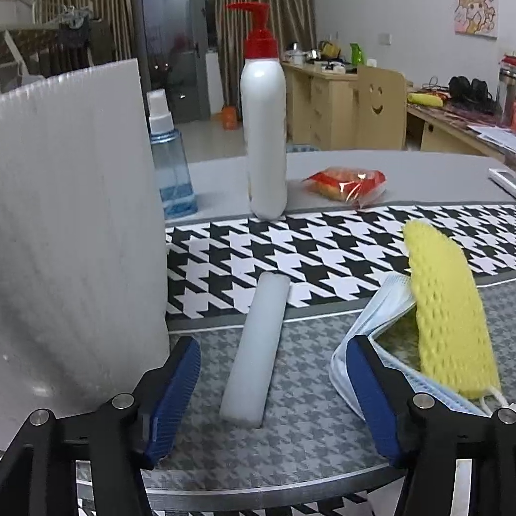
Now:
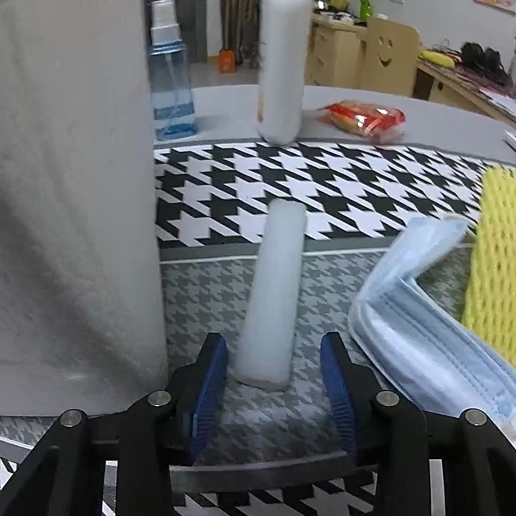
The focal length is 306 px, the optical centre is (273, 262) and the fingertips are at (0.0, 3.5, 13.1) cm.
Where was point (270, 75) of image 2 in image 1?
[253, 158]
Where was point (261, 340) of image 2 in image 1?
[243, 389]
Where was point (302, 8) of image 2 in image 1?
[275, 93]
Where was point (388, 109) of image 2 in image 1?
[368, 173]
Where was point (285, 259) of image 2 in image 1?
[267, 323]
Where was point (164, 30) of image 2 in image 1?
[160, 120]
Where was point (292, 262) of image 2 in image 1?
[273, 326]
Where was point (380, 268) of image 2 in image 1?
[354, 326]
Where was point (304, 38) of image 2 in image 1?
[281, 118]
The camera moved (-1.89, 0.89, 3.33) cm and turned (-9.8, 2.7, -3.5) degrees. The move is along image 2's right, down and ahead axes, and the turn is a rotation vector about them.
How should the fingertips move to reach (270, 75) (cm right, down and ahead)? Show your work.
In image 1: (253, 158)
Lens distortion: large, but it mostly cancels out here
With the camera's turn undone = (253, 158) rotated by (9.8, -2.7, 3.5) degrees = (245, 93)
Parallax in x = 245 − 270 = -25 px
Pixels from centre = 245 − 273 = -28 px
Depth = (focal length × move right − pixels from centre × move ahead) / parallax = (306 × (-1.89) − (-28) × 3.33) / (-25) = (-578.34 − (-93.24)) / (-25) = -485.1 / (-25) = 19.4 cm
Right of the camera ≈ -0.2 cm
Down from the camera ≈ -13.7 cm
From the fingertips = (right, down, depth) − fingertips = (-0.2, -13.7, 19.4) − (0.0, 3.5, 13.1) = (-0.2, -17.2, 6.3) cm
Between the fingers? no
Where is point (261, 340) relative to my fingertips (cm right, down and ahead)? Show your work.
In image 1: (243, 389)
Lens distortion: too large to triangulate
Estimated depth ≈ 12.6 cm
Right of the camera = (x − centre x) × depth / focal length = (261 − 273) × 12.6 / 306 = -0.5 cm
Down from the camera = (y − centre y) × depth / focal length = (340 − 262) × 12.6 / 306 = 3.2 cm
From the fingertips = (right, down, depth) − fingertips = (-0.5, 3.2, 12.6) − (0.0, 3.5, 13.1) = (-0.5, -0.3, -0.5) cm
Between the fingers? yes
